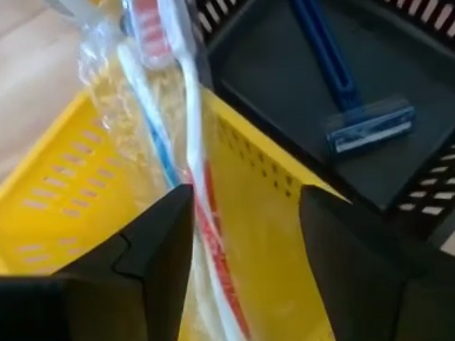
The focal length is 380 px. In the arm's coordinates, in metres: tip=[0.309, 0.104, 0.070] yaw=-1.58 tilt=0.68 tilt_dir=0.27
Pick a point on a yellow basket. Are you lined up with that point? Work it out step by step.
Yellow basket: at (61, 205)
Going straight down, the gripper lands at: (272, 226)
Gap right in the image: about -0.103 m
Gap up in the image: about 0.011 m
Image right, in the arm's axes = (cos(yaw), sin(yaw)) = (cos(-1.58), sin(-1.58)) = (-0.009, -1.000)
Image up, in the arm's axes = (-sin(yaw), cos(yaw)) = (1.000, -0.009)
Move = gap right * image right + gap up * image up = -0.103 * (-0.009, -1.000) + 0.011 * (1.000, -0.009) = (0.012, 0.103) m
New position = tip + move = (0.309, 0.104) + (0.012, 0.103) = (0.321, 0.207) m
Distance to move = sqrt(0.012^2 + 0.103^2) = 0.104 m
Lined up (within 0.02 m)? 0.104 >= 0.02, so no
